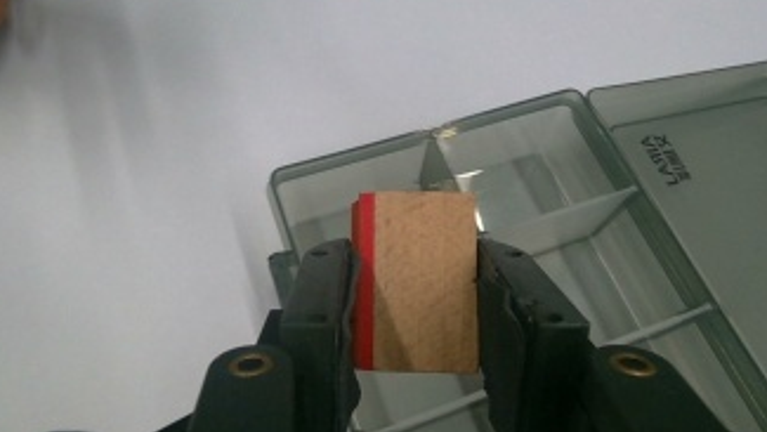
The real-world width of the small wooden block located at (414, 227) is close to 0.7 inches.
